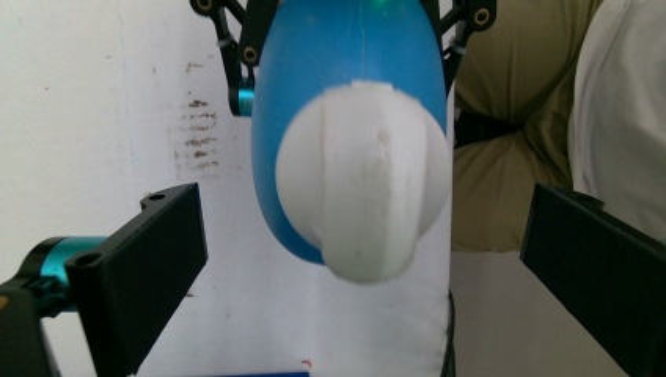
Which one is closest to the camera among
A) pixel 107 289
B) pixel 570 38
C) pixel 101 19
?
pixel 107 289

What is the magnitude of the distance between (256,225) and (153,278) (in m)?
0.251

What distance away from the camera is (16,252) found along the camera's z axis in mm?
311

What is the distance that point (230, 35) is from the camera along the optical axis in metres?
0.133

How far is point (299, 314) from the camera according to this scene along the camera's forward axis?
336 millimetres

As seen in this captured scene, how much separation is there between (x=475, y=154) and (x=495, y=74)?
0.114 meters

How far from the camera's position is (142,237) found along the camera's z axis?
0.234ft

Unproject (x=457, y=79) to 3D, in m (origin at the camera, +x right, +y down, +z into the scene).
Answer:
(0.172, -0.151, 0.468)

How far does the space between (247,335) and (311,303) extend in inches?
2.78

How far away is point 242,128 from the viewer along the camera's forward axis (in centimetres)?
31.3

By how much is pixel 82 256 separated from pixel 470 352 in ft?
3.825

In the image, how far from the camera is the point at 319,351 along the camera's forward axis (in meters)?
0.342

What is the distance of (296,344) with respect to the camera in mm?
340

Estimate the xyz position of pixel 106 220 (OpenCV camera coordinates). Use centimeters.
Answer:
(-21.0, 3.0, 31.3)

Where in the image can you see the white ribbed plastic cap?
(362,179)

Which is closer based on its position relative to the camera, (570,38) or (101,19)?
(101,19)

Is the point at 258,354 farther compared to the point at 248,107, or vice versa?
the point at 258,354

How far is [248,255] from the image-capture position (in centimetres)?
32.6
